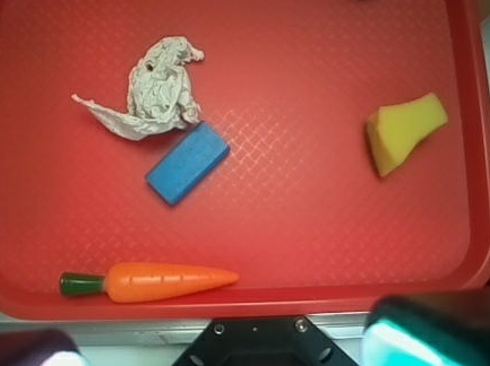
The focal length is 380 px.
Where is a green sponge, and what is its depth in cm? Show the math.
Position in the image: (404, 133)
Endpoints: (371, 153), (436, 94)
Size in pixels = sqrt((436 - 371)^2 + (153 - 94)^2) = 88 px
True size: about 6.9 cm
Distance from the camera = focal length * true size / size in pixels = 380 * 6.9 / 88 = 29.8 cm
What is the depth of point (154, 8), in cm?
29.8
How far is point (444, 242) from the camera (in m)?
0.293
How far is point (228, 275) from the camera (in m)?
0.274
